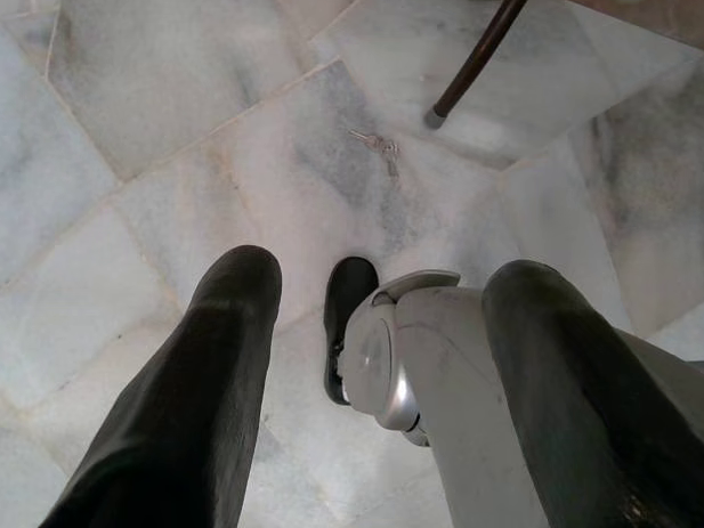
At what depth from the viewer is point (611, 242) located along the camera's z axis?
0.647m

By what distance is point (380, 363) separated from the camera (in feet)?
1.005

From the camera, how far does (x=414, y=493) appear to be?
63.0 cm

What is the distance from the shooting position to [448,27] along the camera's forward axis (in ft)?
2.034

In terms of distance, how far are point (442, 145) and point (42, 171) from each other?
1.715 ft

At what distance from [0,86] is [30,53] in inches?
2.22

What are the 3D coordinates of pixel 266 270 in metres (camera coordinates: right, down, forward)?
(-0.018, 0.001, 0.097)

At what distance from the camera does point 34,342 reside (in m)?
0.590

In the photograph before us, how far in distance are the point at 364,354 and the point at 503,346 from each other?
251 millimetres

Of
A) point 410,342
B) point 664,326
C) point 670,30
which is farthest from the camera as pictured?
point 664,326

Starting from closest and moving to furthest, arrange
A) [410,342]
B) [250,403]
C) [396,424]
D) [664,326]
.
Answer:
[250,403] → [410,342] → [396,424] → [664,326]

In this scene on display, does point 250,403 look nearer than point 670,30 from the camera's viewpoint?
Yes

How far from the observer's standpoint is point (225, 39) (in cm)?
60.0

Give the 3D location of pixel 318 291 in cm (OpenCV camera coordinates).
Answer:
(-4.5, 3.6, 61.7)

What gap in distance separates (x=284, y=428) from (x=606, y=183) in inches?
22.01

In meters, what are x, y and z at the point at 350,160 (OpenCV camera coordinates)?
(-0.003, -0.139, 0.616)

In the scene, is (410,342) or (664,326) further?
(664,326)

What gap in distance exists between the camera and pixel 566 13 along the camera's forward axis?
0.633m

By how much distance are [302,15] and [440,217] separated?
1.067 ft

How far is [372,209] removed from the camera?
0.620 metres

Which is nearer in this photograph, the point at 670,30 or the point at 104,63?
the point at 670,30

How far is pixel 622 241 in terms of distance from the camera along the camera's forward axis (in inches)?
25.51

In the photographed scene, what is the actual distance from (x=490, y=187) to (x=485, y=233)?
63 mm
